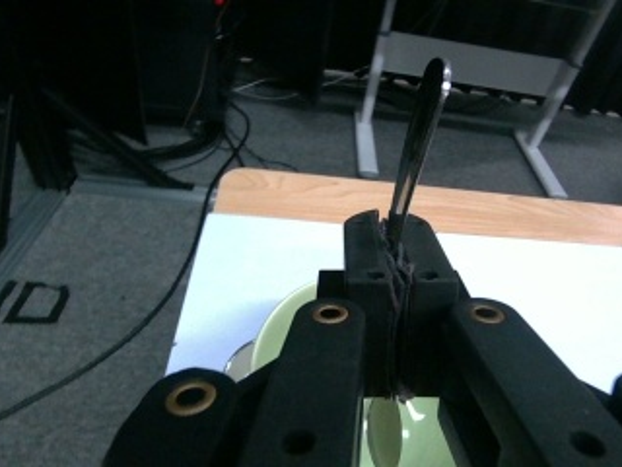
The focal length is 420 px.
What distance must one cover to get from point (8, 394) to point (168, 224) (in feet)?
1.654

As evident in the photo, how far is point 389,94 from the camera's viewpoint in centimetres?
186.9

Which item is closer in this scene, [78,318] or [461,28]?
[78,318]

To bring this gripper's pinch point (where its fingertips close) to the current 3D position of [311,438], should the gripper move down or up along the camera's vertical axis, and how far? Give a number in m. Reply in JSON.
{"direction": "down", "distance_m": 0.018}

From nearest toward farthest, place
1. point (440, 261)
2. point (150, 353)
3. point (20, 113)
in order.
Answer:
point (440, 261), point (150, 353), point (20, 113)

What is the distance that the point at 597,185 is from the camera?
1.590m

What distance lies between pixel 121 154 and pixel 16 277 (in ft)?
1.252

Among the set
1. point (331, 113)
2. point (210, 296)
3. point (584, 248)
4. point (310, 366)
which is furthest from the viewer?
point (331, 113)

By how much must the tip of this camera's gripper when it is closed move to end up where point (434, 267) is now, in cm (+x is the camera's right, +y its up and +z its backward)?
(0.5, 0.0, 3.0)

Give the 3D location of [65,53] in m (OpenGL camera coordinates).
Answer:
(-0.589, 0.433, -1.052)

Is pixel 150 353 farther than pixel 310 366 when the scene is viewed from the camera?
Yes

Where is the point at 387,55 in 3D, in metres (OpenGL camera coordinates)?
(0.284, 0.655, -1.528)

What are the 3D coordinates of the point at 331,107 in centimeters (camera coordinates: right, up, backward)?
(8.8, 51.9, -174.1)

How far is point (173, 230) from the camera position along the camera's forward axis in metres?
1.151

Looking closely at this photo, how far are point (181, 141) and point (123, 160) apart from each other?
10.84 inches

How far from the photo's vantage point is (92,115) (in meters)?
1.130

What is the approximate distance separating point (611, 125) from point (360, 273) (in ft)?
8.310

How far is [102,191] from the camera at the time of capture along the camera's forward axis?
3.991ft

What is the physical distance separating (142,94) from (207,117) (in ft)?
0.650

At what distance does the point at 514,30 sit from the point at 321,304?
1.901m

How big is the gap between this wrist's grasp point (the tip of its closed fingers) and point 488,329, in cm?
4.7

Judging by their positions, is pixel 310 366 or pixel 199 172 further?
pixel 199 172

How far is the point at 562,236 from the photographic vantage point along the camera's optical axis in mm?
417

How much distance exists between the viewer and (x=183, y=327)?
10.81 inches

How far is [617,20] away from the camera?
69.84 inches

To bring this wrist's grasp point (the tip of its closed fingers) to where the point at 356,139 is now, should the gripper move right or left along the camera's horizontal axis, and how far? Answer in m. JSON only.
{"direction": "right", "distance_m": 0.154}

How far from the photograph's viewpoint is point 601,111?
2068mm
